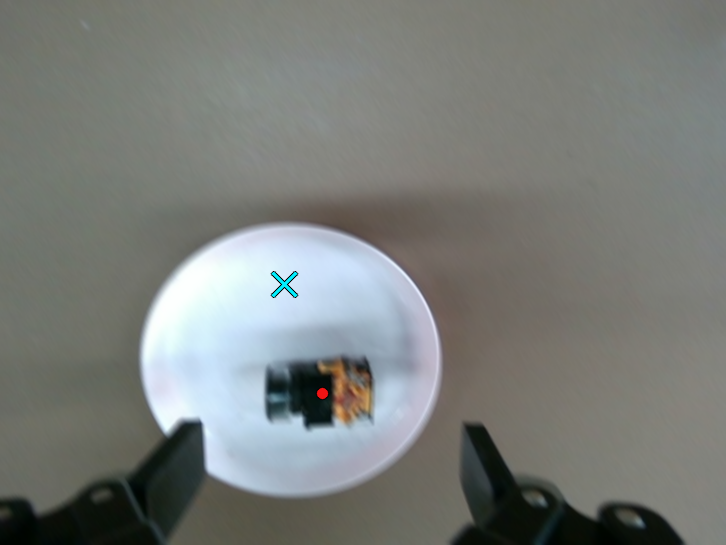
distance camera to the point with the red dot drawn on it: 0.266 m.
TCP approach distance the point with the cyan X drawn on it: 0.117 m.
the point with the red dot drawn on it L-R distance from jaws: Left: 0.014 m.
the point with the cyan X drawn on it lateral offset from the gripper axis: Left: 0.039 m.
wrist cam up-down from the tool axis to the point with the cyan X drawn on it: Up: 0.040 m.
